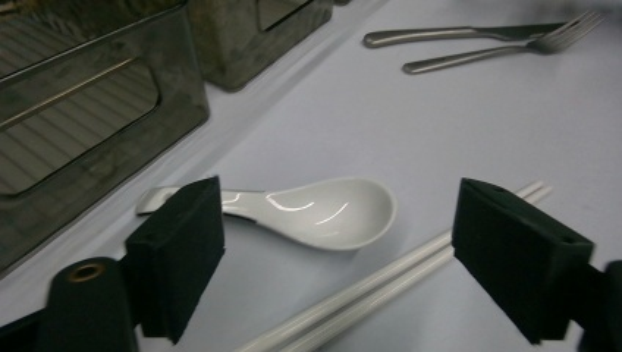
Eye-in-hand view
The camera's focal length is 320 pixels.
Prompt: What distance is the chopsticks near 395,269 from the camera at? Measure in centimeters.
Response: It's roughly 15.9 cm from the lens.

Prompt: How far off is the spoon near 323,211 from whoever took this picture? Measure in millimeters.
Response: 179 mm, roughly.

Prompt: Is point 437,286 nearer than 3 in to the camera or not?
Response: No

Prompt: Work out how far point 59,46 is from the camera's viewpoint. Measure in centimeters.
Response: About 26.1 cm from the camera.

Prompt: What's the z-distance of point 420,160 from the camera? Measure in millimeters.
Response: Looks like 205 mm.

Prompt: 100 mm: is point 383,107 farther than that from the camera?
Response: Yes

